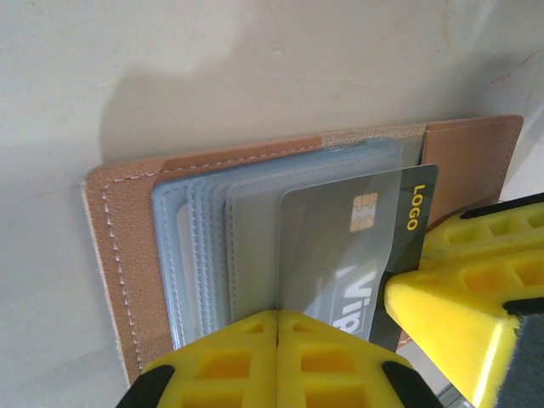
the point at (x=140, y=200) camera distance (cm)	7.1
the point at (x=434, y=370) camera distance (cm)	22.0
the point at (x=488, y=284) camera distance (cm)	9.6
